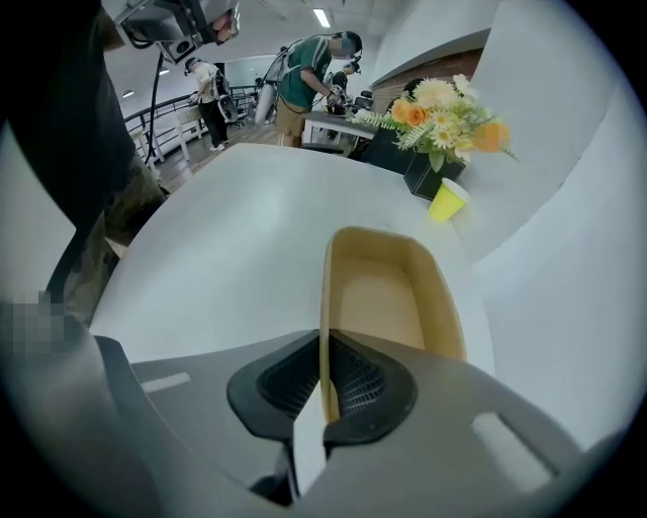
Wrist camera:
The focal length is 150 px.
Where in the image do you see any container, and how far from the camera (in cm)?
Answer:
(389,294), 15.3 cm
is there a small yellow cup here
Return a boolean.
Answer:
true
